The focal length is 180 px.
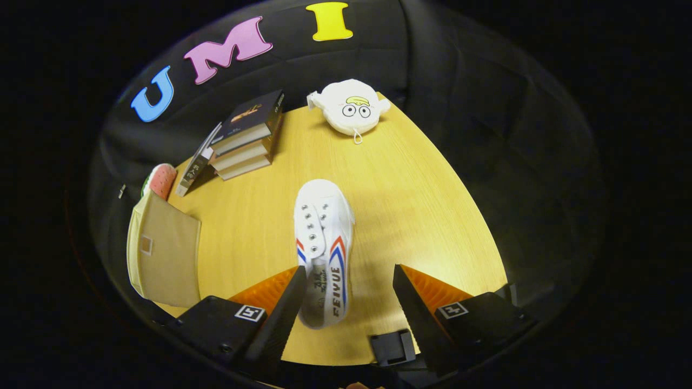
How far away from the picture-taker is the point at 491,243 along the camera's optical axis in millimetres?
211

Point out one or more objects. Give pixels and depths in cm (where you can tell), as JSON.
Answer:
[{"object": "desk", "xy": [411, 205], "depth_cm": 28.0}, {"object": "single white canvas shoe", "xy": [324, 243], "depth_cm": 21.5}, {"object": "white plush toy", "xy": [350, 108], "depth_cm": 34.3}, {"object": "beige fabric box", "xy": [162, 251]}]

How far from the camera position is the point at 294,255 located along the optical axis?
0.267m

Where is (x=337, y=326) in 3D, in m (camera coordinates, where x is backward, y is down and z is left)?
(-0.192, 0.203, 0.020)

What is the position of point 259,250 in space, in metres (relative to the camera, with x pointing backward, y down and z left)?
(-0.281, 0.103, 0.167)

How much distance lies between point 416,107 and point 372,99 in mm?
633

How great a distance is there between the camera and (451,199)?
271 millimetres

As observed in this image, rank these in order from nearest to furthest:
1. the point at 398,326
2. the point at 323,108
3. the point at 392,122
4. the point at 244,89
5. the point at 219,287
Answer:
the point at 398,326 → the point at 219,287 → the point at 323,108 → the point at 392,122 → the point at 244,89

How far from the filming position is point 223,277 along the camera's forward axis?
258mm

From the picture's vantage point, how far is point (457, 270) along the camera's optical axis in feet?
0.674

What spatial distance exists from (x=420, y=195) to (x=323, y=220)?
0.169 meters

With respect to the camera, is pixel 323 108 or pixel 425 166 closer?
pixel 425 166

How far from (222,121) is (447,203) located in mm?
930

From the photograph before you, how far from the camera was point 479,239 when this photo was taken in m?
0.221

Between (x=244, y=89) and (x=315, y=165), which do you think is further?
(x=244, y=89)

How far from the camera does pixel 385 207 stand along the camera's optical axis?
28.6 cm

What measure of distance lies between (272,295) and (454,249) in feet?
0.804

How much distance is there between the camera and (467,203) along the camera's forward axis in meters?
0.259
